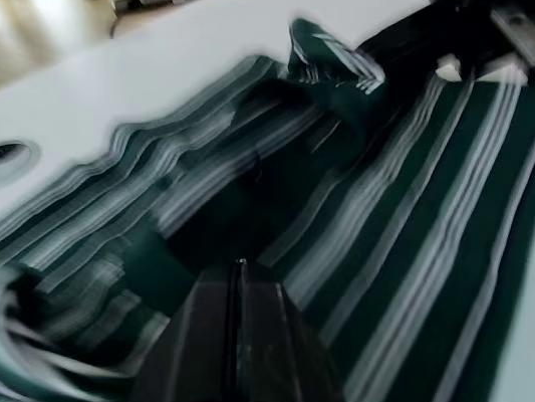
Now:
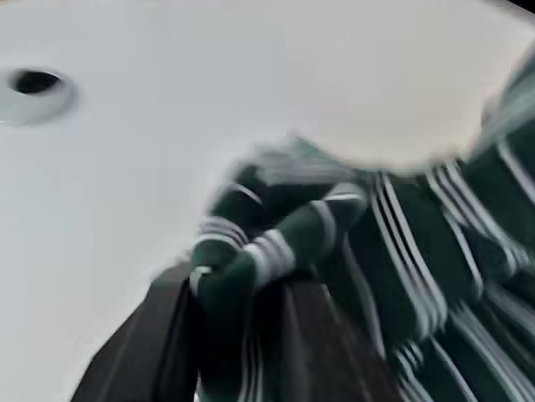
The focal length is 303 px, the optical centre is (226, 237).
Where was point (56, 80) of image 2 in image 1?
[17, 145]
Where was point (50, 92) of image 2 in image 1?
[13, 155]
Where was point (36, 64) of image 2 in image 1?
[2, 138]
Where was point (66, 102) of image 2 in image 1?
[26, 158]
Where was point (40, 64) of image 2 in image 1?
[5, 137]
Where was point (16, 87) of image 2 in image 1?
out of view
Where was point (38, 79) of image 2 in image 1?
[3, 148]
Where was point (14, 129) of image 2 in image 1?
out of view
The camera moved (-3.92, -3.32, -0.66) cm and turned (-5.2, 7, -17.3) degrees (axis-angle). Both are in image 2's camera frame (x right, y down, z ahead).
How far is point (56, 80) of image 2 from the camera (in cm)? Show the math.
Match in image 1: (17, 145)
Lens distortion: small
With the camera's turn undone = (17, 145) rotated by (5.2, -7, 17.3) degrees = (-5, 30)
Shift in x = -5 - 56 = -61 px
Pixels from centre = -5 - 226 = -231 px
Depth = (focal length * move right - pixels from centre * move ahead) / shift = (303 * (-3.92) - (-231) * (-0.66)) / (-61) = (-1187.76 - 152.46) / (-61) = -1340.22 / (-61) = 22.0 cm
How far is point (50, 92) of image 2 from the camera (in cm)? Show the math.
Match in image 1: (13, 155)
Lens distortion: small
With the camera's turn undone = (13, 155) rotated by (5.2, -7, 17.3) degrees = (-13, 40)
Shift in x = -13 - 50 = -63 px
Pixels from centre = -13 - 226 = -239 px
Depth = (focal length * move right - pixels from centre * move ahead) / shift = (303 * (-3.92) - (-239) * (-0.66)) / (-63) = (-1187.76 - 157.74) / (-63) = -1345.5 / (-63) = 21.4 cm
